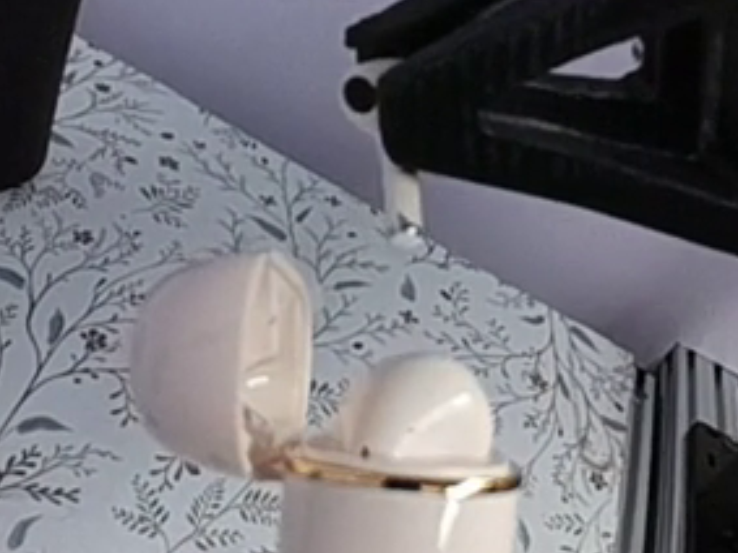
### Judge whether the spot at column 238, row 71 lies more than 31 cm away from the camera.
Yes

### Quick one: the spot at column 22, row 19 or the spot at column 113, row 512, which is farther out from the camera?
The spot at column 22, row 19

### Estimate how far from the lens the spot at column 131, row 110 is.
68 cm

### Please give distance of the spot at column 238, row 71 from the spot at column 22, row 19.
32 cm

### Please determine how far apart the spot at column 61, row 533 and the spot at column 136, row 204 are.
27 cm

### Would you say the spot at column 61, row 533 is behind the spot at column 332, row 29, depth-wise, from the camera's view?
No

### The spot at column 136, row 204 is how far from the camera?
59 cm

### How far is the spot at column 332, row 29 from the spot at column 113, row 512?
47 cm

